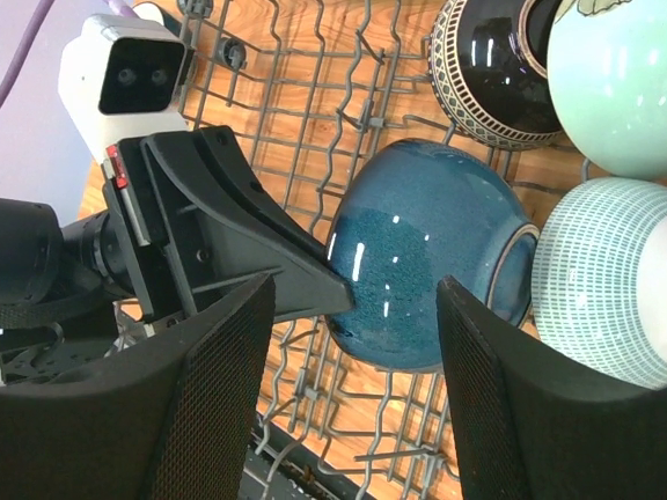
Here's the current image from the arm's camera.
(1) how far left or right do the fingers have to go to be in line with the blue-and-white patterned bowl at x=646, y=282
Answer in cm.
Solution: Around 12.1 centimetres right.
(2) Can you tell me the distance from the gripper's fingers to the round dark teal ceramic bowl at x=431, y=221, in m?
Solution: The fingertips are 0.074 metres from the round dark teal ceramic bowl at x=431, y=221.
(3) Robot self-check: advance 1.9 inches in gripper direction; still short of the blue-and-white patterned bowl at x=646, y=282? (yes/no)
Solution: no
